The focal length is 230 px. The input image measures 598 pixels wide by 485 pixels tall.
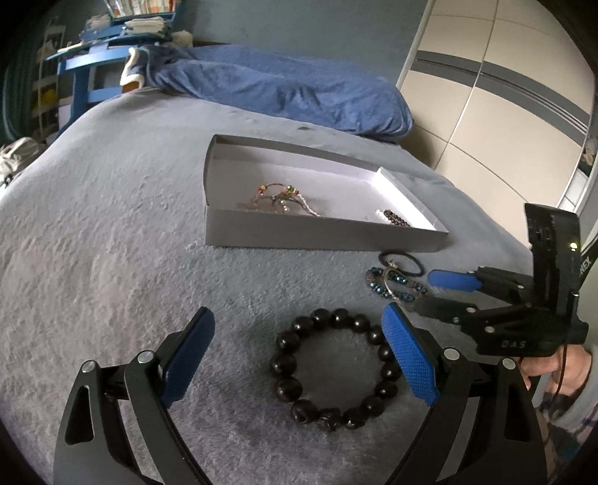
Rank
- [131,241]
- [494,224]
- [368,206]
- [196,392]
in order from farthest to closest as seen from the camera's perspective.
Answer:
[494,224] > [368,206] > [131,241] > [196,392]

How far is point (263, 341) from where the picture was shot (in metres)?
0.13

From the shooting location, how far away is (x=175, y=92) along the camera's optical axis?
0.68m

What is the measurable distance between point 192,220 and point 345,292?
145 millimetres

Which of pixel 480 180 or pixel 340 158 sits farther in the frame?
pixel 480 180

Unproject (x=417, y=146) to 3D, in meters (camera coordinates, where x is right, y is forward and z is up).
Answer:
(0.943, 1.539, 0.800)

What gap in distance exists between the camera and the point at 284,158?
32.7 centimetres

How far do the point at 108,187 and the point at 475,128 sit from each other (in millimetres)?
1748

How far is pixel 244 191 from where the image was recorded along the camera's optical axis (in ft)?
0.81

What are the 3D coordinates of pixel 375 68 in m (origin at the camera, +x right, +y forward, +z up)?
(0.662, 1.469, 1.549)

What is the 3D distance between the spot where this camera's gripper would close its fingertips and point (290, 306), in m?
0.02

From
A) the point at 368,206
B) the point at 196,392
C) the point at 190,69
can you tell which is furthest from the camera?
the point at 190,69

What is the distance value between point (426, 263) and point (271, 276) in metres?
0.19

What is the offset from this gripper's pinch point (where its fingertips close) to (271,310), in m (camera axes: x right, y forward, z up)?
(-0.018, 0.015, -0.007)

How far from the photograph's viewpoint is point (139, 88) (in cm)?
57.1

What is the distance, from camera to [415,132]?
5.069 feet

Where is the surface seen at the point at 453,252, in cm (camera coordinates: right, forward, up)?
(23.8, 30.0, -1.0)

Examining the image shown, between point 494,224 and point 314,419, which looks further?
point 494,224

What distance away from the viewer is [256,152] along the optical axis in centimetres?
30.7

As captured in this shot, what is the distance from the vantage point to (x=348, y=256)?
0.700ft

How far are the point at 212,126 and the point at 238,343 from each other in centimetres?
47.6

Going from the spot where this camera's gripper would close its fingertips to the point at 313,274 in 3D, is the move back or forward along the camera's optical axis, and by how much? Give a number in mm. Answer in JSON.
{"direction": "forward", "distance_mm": 52}

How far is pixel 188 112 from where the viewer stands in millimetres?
503

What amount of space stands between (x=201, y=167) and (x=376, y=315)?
0.27 m

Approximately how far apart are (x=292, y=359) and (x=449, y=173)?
5.478ft

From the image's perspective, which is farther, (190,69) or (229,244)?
(190,69)

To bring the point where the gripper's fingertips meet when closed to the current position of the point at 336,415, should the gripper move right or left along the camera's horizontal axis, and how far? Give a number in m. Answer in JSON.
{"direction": "right", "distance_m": 0.019}
